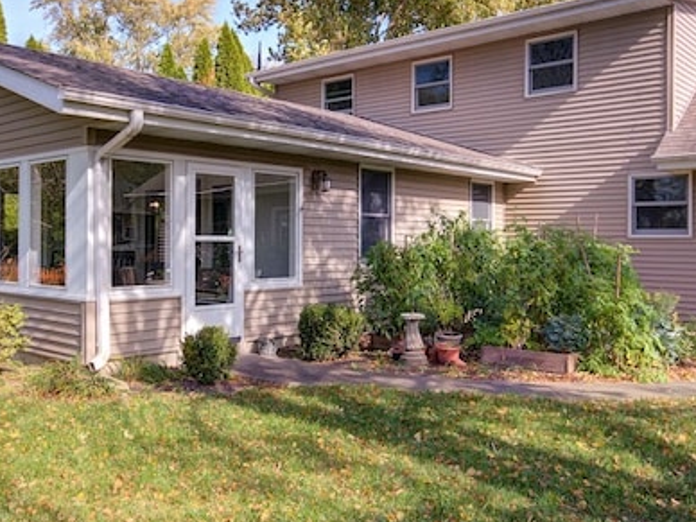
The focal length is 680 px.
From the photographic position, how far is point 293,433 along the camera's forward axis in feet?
15.8

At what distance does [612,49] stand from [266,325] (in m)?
7.54

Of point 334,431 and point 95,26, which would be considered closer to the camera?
point 334,431

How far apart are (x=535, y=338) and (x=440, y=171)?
3.55 m

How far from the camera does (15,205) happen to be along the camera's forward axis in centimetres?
719

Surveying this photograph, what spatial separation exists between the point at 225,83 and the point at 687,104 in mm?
11016

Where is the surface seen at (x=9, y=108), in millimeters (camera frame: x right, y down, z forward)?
(-3745, -1687, 7145)

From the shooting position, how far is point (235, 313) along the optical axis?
777 cm

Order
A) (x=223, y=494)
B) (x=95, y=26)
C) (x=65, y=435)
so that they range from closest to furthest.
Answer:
(x=223, y=494) → (x=65, y=435) → (x=95, y=26)

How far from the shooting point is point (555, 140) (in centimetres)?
1223

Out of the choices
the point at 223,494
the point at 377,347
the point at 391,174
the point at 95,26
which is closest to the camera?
the point at 223,494

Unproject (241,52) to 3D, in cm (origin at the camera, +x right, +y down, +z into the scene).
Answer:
(-292, -570, 1821)

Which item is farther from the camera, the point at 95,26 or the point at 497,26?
the point at 95,26

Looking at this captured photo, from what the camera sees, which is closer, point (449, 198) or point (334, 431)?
point (334, 431)

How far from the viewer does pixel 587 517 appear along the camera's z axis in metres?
3.69

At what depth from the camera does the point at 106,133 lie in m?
6.44

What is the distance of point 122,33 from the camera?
3148 centimetres

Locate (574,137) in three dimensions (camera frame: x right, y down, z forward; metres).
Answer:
(3.82, -2.13, 12.03)

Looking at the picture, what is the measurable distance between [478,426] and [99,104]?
13.1 feet

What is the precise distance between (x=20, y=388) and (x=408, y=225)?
6103 mm

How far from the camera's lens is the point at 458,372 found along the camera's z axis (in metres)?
7.28

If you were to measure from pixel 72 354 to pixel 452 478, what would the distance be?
402 centimetres

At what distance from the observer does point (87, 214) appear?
632cm
